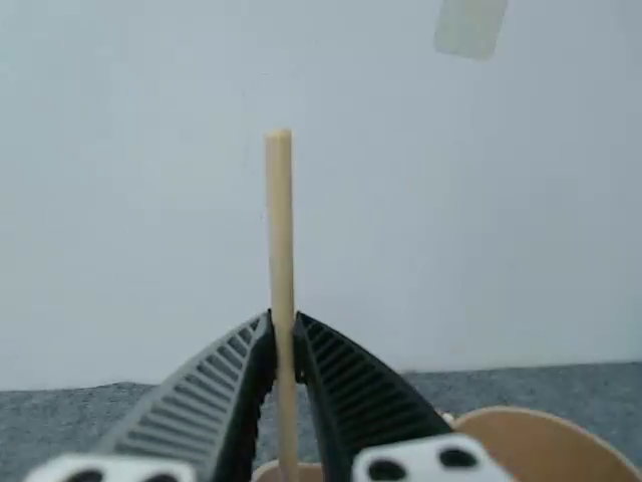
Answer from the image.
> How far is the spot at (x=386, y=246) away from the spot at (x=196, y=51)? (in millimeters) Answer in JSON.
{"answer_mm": 252}
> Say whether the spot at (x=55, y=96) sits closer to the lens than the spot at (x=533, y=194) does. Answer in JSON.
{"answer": true}
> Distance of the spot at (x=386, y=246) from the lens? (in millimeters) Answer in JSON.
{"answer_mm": 469}
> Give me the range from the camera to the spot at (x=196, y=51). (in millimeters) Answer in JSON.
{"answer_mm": 364}
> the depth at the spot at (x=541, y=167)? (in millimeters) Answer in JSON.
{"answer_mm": 443}
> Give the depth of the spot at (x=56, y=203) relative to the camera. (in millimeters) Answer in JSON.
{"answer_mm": 404}
